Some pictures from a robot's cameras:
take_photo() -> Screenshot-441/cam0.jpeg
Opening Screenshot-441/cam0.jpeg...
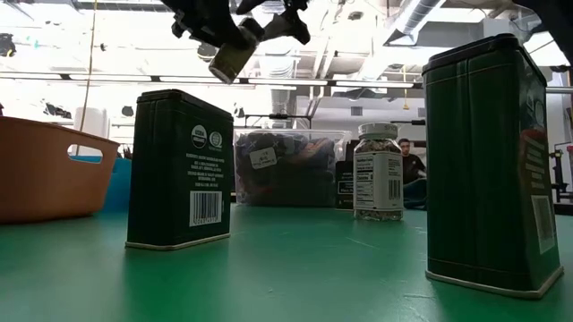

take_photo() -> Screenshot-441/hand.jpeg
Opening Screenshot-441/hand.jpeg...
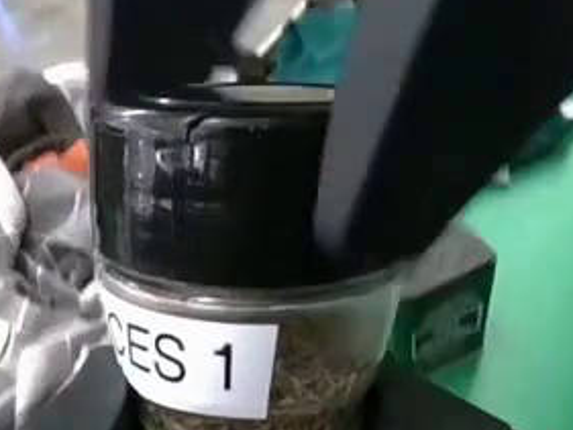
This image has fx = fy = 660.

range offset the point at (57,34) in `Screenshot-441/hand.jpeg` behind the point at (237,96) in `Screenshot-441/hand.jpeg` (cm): 259
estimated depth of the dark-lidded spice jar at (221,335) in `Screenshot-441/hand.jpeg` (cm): 7
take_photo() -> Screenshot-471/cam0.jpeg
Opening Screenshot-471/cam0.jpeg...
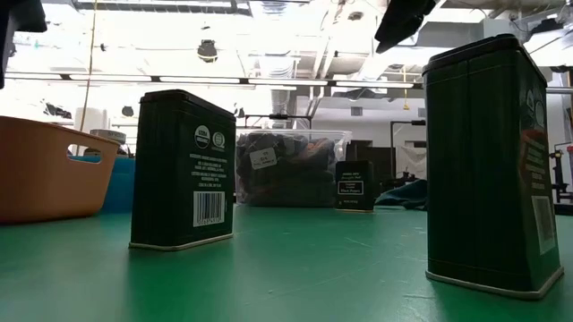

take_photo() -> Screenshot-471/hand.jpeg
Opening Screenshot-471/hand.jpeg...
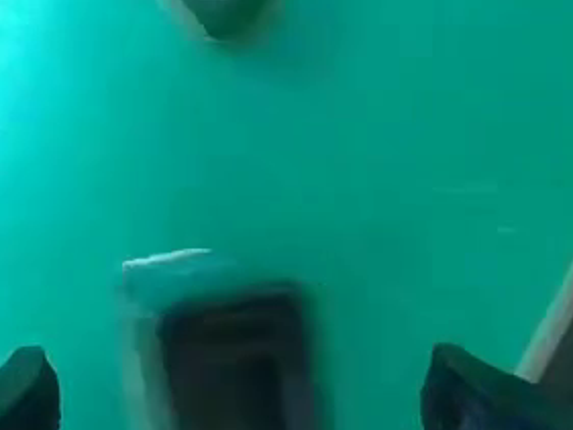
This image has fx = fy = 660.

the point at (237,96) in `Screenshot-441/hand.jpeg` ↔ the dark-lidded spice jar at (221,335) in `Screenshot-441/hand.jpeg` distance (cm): 3
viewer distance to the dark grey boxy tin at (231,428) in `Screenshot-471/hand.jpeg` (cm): 12
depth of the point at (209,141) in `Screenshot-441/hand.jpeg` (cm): 7
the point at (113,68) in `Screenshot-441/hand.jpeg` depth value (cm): 10
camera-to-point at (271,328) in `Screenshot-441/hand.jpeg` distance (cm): 8
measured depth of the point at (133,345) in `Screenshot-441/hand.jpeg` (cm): 8
